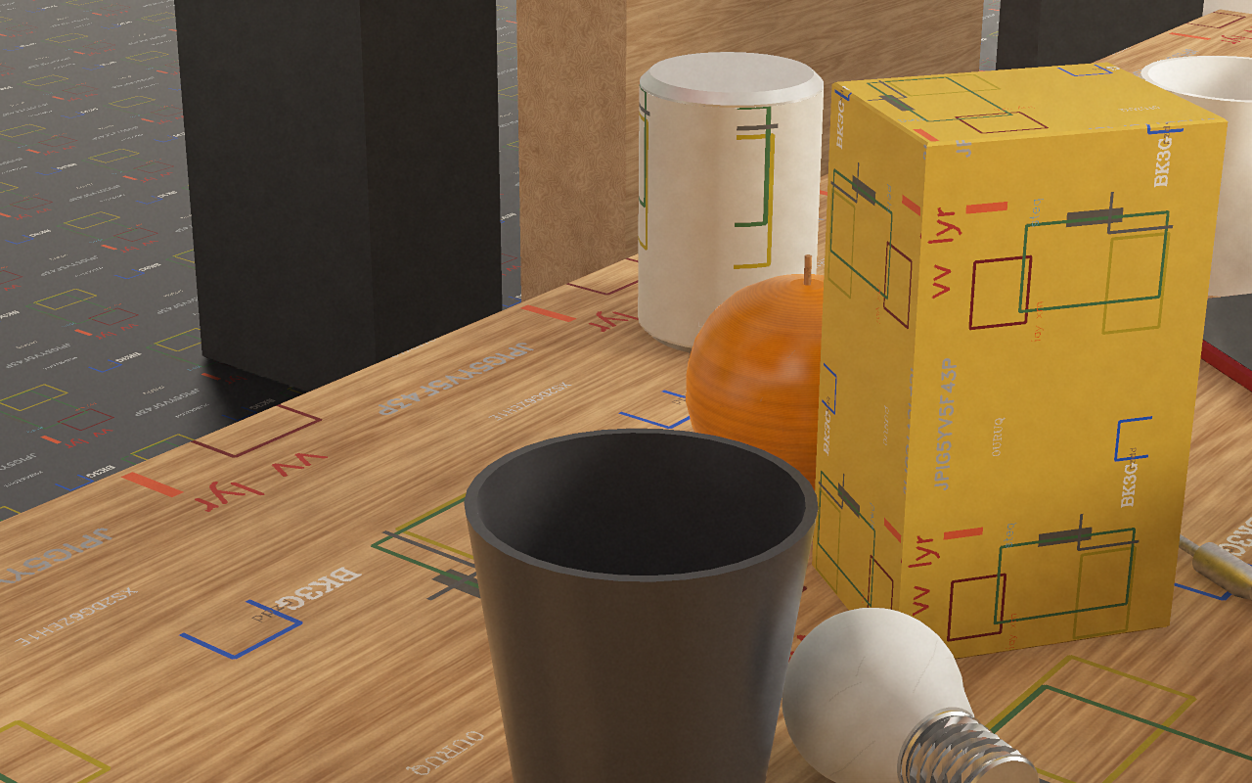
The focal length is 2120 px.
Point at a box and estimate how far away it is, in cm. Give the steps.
Pixel: (1011, 348)
Endpoints: (1006, 650), (1031, 67)
Size in pixels = √((1031 - 1006)² + (650 - 67)²) = 584 px
Actual size ≈ 17.6 cm
Distance = focal length × actual size / size in pixels = 2120 × 17.6 / 584 = 63.9 cm
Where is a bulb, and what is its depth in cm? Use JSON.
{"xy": [889, 707], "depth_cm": 54.3}
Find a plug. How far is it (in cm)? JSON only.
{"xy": [1220, 567], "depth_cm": 67.6}
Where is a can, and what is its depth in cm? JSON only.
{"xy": [723, 182], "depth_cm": 83.2}
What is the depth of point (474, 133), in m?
2.772
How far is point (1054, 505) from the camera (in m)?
0.627
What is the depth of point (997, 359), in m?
0.602
